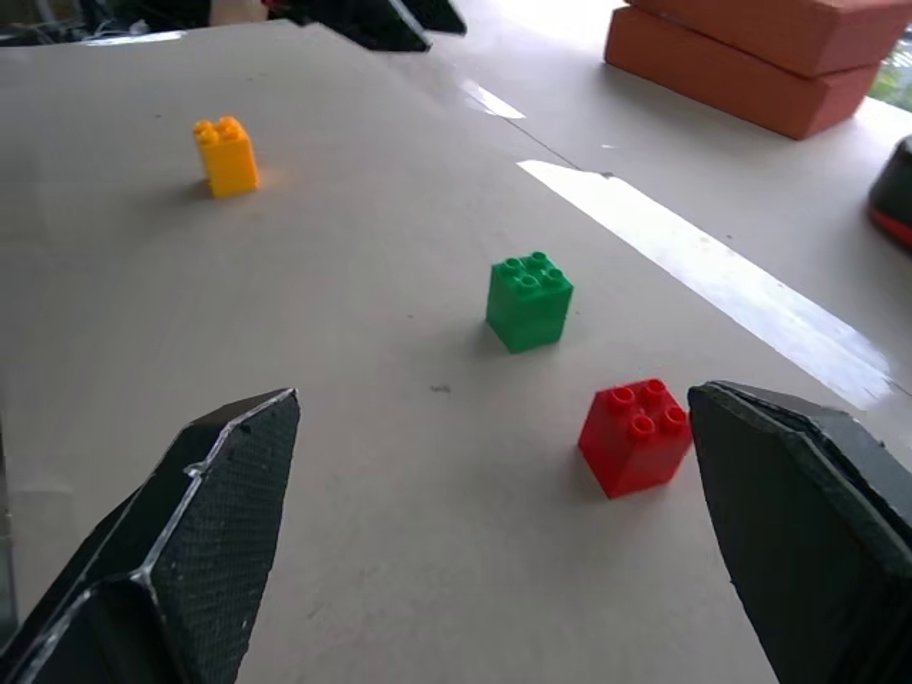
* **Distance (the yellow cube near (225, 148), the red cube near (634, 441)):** 12 in.
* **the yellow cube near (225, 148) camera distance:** 15 in.
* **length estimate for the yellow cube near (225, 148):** 2 in.
